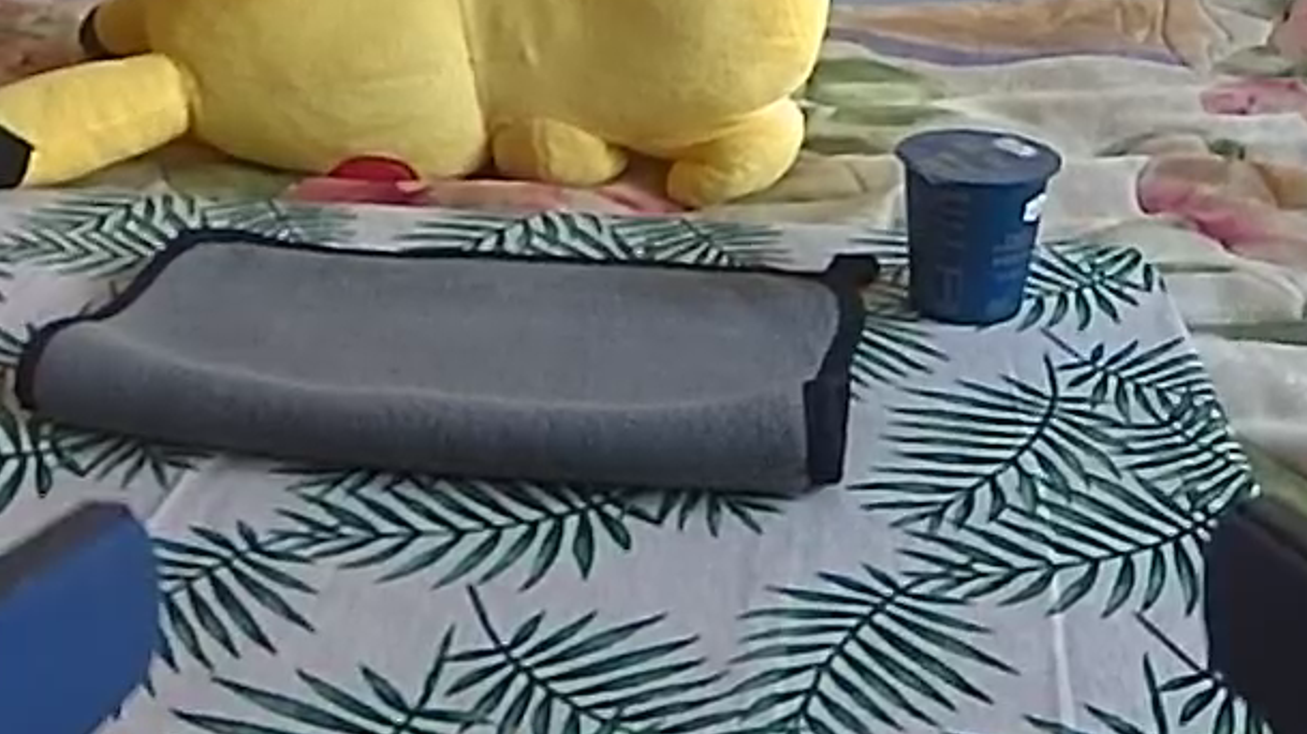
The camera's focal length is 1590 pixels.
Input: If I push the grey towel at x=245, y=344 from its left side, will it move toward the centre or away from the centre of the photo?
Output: toward the centre
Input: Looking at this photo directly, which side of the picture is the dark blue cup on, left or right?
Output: right
